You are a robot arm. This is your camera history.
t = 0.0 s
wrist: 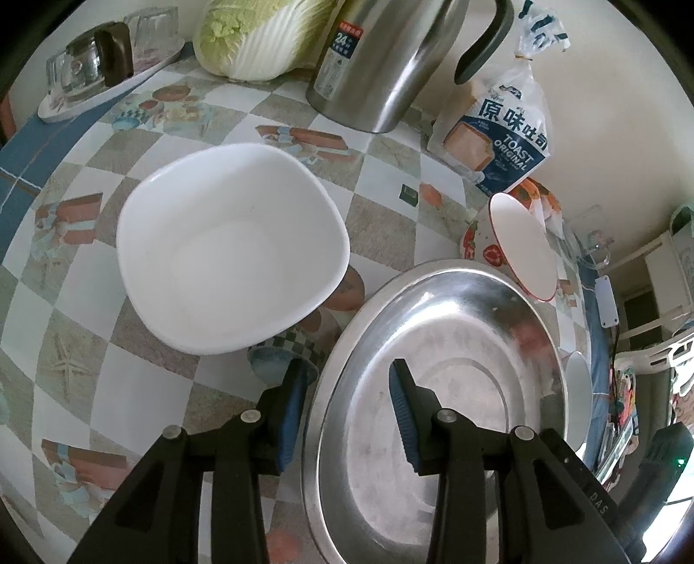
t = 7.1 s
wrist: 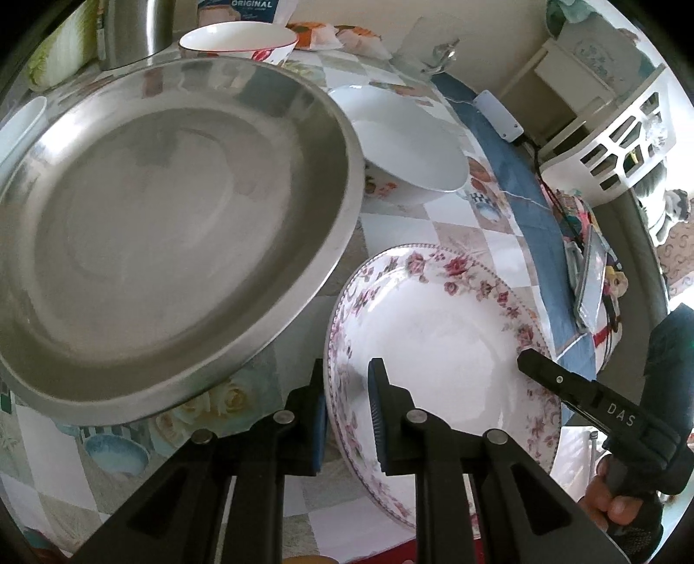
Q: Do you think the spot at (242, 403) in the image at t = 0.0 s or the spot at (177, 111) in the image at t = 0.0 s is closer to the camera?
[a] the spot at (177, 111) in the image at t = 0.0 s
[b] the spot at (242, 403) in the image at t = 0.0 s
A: b
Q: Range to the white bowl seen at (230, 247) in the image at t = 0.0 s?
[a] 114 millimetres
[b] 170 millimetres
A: b
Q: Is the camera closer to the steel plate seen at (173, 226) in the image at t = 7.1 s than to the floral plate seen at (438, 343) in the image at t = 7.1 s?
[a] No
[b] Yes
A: b
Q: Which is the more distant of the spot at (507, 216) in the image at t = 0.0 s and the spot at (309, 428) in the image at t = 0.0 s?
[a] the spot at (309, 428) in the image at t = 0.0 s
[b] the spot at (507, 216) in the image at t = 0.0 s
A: b
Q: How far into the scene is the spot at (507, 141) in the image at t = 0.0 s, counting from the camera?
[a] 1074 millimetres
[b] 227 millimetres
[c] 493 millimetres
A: b
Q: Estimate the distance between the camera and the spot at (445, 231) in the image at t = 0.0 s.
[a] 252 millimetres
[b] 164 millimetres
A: a
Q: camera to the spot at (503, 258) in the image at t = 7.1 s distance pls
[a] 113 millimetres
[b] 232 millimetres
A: b
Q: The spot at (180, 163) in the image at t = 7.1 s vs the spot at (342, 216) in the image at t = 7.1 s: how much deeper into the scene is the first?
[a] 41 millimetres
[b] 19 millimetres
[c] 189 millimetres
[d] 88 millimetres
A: a
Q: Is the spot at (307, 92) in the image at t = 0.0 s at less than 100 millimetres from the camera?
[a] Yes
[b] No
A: b
